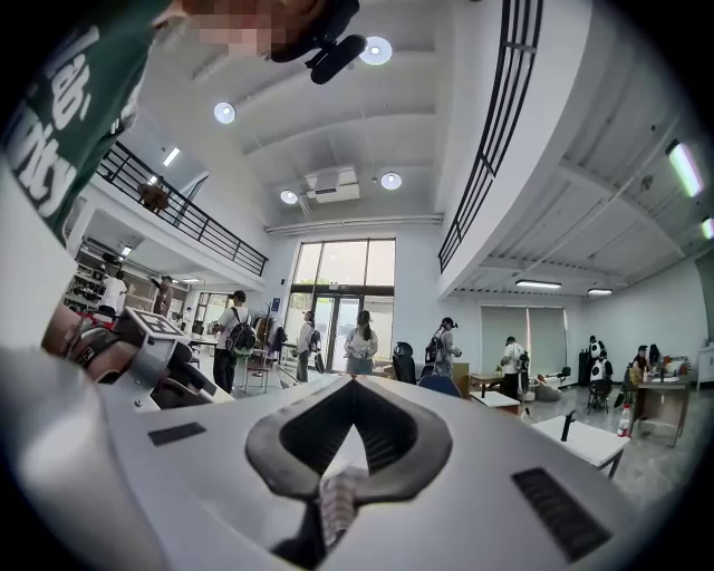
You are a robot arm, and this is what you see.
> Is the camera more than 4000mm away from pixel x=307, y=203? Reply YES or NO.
YES
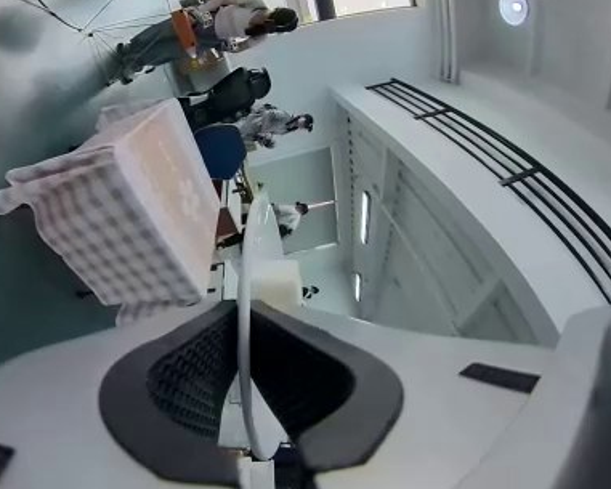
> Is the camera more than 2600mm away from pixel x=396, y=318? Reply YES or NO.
YES
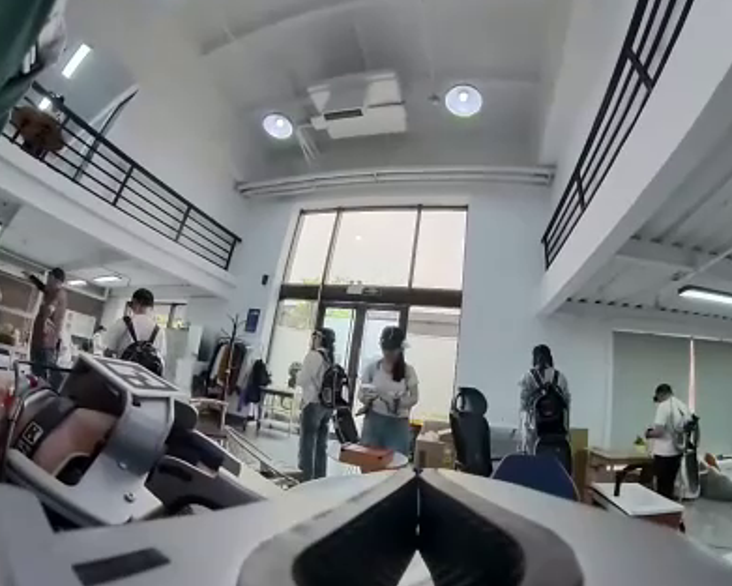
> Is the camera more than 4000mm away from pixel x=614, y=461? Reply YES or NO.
NO
